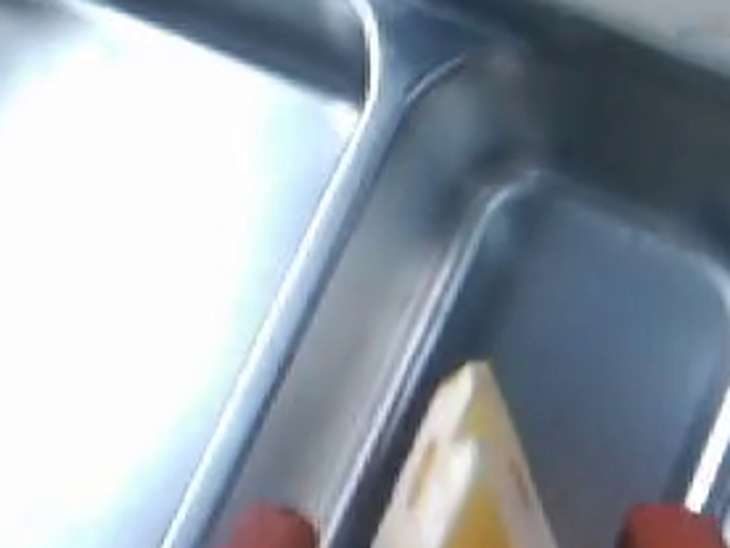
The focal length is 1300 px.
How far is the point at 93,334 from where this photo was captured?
270 mm

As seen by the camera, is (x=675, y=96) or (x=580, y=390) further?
(x=580, y=390)

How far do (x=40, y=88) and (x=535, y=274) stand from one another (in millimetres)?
113

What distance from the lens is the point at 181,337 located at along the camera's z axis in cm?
26.5

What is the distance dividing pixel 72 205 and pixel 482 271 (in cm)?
8.8

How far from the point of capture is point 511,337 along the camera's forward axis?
9.75 inches

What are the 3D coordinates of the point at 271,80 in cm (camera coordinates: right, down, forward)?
(-1.9, -4.0, 27.1)

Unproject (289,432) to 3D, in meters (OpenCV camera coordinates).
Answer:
(-0.013, 0.027, 0.225)

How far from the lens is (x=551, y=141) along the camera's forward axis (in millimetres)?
240

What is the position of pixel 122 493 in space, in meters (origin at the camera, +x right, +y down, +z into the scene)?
(-0.047, 0.043, 0.262)

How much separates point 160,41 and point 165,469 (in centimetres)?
8.9

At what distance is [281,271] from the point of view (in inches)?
10.35

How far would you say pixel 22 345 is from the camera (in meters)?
0.274

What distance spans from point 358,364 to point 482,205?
4.0 cm

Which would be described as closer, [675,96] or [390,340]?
[675,96]

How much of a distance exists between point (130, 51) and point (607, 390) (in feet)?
0.402

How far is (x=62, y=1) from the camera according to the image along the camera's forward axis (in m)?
0.283

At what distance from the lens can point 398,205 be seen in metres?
0.226

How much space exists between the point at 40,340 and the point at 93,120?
47 millimetres

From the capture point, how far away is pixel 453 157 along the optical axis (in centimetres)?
23.8

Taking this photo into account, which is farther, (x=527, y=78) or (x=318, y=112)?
(x=318, y=112)
